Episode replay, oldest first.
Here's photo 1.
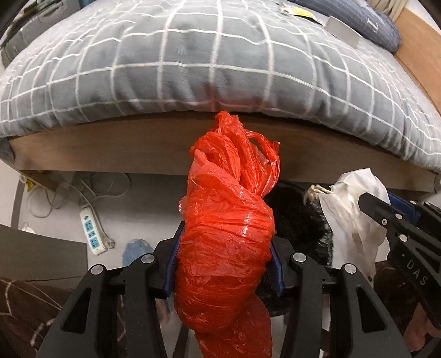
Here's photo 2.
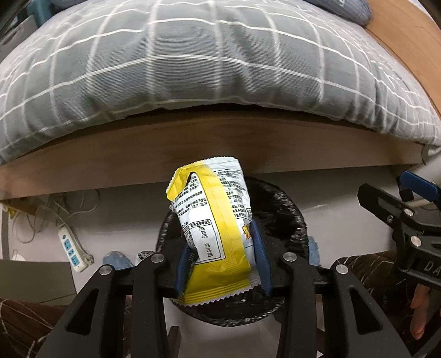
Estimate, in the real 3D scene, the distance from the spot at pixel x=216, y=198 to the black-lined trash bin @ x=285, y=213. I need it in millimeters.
about 261 mm

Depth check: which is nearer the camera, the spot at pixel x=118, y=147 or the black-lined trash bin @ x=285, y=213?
the spot at pixel x=118, y=147

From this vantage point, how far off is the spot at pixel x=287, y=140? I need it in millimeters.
about 235 mm

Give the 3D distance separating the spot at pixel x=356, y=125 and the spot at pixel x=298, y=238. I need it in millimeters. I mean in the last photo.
about 228 mm

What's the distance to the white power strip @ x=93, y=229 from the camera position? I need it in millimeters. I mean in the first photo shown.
about 481 mm

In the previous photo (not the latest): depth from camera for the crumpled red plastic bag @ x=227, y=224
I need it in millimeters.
about 80 mm

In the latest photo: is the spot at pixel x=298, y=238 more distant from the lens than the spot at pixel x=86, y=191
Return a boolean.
false

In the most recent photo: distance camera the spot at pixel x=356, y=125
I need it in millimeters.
about 204 mm

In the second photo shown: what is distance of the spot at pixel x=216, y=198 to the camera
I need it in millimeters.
about 106 mm

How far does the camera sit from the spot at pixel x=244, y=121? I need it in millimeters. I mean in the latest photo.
about 186 mm

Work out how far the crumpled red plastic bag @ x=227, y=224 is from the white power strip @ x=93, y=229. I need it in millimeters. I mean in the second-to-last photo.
about 617 mm

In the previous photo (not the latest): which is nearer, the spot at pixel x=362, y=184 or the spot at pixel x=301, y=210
the spot at pixel x=362, y=184

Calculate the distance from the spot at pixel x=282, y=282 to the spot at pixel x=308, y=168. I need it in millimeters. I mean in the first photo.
about 287 mm

